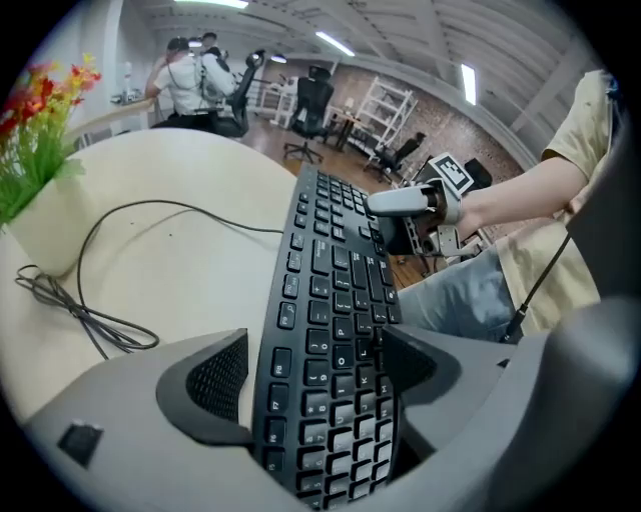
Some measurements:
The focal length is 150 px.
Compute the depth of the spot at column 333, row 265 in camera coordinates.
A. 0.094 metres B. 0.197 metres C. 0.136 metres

C

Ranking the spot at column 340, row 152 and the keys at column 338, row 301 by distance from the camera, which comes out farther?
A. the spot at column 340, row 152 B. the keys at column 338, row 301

A

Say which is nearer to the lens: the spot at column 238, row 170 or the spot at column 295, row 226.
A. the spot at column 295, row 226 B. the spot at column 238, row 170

A

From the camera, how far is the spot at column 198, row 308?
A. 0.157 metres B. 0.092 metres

B

